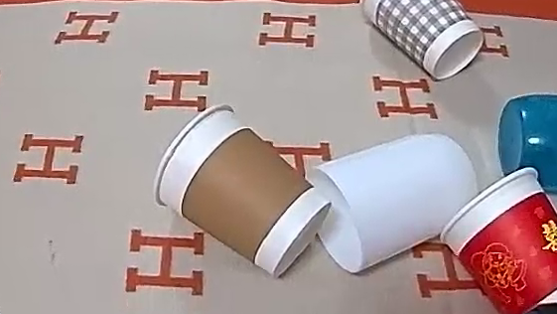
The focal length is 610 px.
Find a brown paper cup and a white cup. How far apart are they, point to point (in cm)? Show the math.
Brown paper cup: pixel (241, 196), depth ≈ 32.3 cm
White cup: pixel (395, 199), depth ≈ 32.9 cm
Offset in the image plane ≈ 8.4 cm
Depth offset = 32.9 - 32.3 = 0.6 cm
Distance = √(offset in the image plane² + depth offset²) = √(8.4² + 0.6²) = 8.4 cm
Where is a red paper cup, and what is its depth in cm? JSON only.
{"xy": [519, 258], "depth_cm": 29.9}
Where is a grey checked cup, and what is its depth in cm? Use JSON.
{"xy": [420, 15], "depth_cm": 44.6}
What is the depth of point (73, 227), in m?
0.371
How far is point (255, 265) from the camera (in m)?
0.356
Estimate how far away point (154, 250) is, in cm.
36.1
